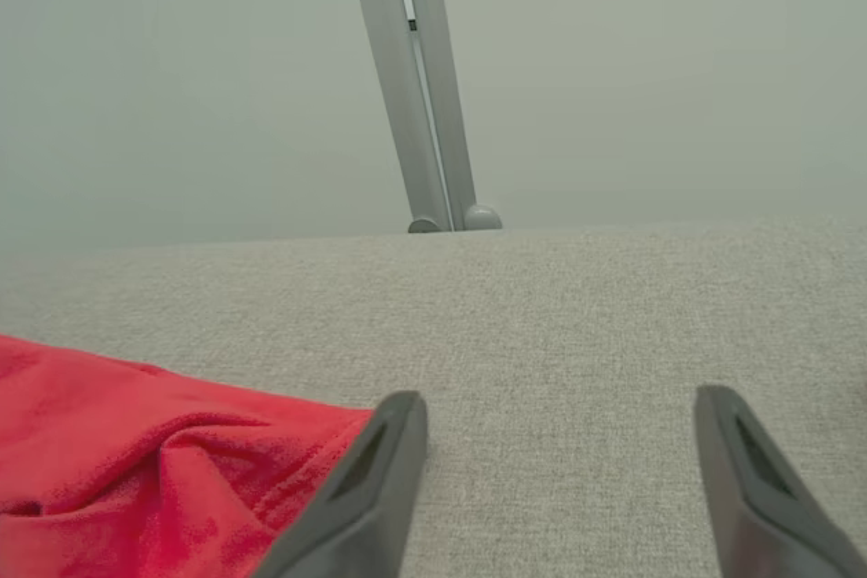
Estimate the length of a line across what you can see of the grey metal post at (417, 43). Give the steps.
Real size ≈ 7.4 cm
Edges: (372, 53), (449, 37)
Apparent size = √((449 - 372)² + (53 - 37)²) = 79 px
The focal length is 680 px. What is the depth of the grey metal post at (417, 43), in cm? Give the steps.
Depth = focal length × real size / apparent size = 680 × 7.4 / 79 = 63.7 cm
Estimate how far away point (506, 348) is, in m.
0.296
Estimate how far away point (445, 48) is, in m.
0.638
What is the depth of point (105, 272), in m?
0.411
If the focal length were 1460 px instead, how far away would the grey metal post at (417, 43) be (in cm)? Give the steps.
Depth = focal length × real size / apparent size = 1460 × 7.4 / 79 = 136.8 cm
